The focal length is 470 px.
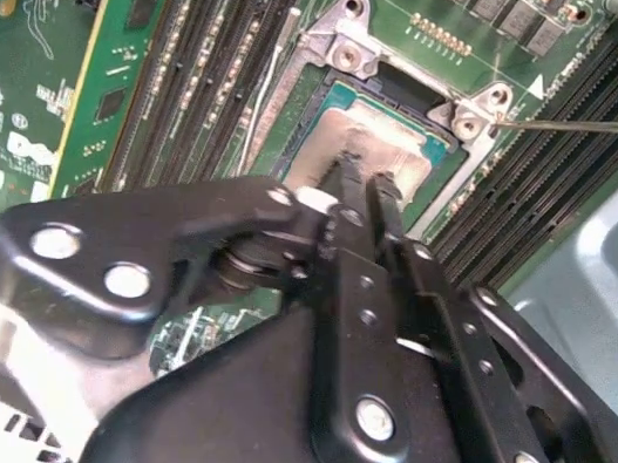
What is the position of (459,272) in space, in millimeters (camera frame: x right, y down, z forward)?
(63, 17, 192)

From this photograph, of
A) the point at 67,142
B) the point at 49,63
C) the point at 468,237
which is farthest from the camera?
the point at 468,237

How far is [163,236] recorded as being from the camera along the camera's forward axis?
0.261ft

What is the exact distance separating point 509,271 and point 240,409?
159mm

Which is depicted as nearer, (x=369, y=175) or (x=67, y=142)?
(x=67, y=142)

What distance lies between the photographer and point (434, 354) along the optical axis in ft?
0.297

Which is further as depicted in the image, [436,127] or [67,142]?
[436,127]

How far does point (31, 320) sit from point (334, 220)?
67 mm

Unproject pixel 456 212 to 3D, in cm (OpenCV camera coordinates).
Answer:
(5.7, -0.7, 17.7)

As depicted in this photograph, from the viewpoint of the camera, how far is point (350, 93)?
0.147 m

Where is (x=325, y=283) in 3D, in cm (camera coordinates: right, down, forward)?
(0.3, 1.0, 9.0)

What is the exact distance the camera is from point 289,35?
142 millimetres

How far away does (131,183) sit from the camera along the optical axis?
171 millimetres

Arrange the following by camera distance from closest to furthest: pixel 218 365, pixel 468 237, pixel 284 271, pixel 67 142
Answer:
1. pixel 218 365
2. pixel 284 271
3. pixel 67 142
4. pixel 468 237

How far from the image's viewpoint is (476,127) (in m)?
0.149

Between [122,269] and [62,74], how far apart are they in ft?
0.376

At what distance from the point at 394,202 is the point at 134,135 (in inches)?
3.57

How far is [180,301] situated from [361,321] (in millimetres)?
39

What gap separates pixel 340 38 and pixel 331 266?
80 millimetres

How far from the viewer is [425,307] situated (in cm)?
10.0

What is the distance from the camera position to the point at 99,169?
0.159 metres

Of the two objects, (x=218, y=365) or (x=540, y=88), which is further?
(x=540, y=88)

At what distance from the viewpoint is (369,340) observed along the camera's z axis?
7.6 centimetres
